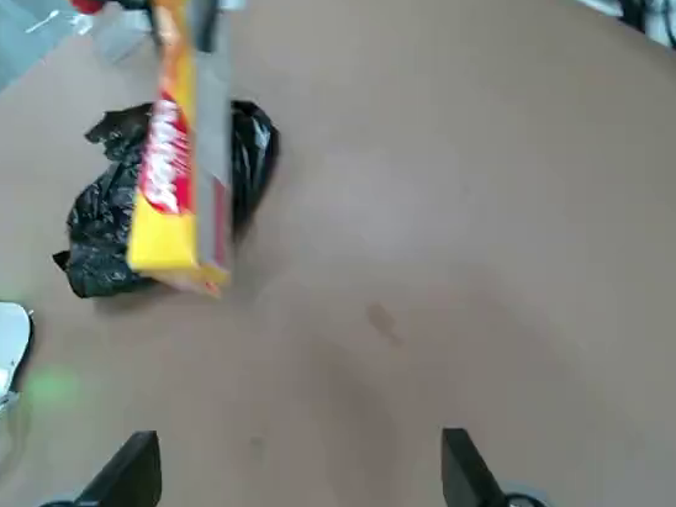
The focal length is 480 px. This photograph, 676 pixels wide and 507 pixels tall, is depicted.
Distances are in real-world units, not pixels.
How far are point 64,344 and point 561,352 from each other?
68.0 cm

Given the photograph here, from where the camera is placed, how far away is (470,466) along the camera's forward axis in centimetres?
11.2

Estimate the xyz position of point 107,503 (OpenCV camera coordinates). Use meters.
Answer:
(-0.053, 0.058, 0.107)

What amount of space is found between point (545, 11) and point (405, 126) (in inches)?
10.03

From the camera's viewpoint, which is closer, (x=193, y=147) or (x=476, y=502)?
(x=476, y=502)

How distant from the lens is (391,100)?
2.280 feet

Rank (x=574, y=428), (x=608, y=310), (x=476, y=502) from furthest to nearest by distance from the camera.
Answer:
(x=608, y=310) → (x=574, y=428) → (x=476, y=502)

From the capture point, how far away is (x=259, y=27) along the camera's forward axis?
2.815 feet

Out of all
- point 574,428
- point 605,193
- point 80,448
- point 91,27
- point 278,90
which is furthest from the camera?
point 91,27

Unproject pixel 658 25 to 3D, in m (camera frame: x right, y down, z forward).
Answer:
(0.400, -0.285, 0.606)

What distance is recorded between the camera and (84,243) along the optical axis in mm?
685

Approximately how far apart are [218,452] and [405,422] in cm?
22.8

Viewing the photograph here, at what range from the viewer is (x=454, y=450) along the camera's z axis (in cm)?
12.1

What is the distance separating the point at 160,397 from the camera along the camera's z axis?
618 mm

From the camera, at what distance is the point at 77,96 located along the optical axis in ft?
3.14

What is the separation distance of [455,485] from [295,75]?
0.75m

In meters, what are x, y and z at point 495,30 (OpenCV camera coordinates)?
(0.224, -0.318, 0.688)

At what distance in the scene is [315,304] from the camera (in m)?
0.60

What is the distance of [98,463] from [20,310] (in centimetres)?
29.8

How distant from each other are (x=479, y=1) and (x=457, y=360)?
0.54 meters

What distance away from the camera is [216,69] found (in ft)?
1.38

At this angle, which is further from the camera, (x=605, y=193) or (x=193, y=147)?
(x=605, y=193)

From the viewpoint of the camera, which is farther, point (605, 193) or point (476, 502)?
point (605, 193)
